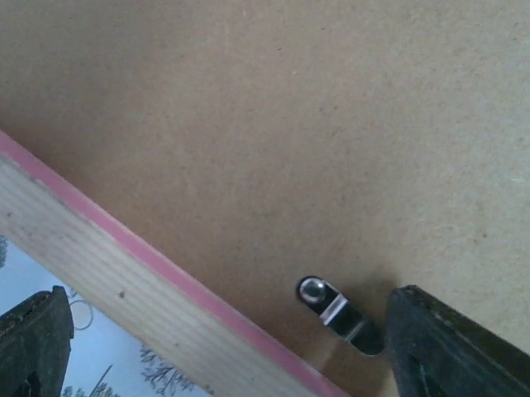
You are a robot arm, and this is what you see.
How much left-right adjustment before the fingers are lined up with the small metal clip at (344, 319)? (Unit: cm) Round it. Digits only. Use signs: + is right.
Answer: 3
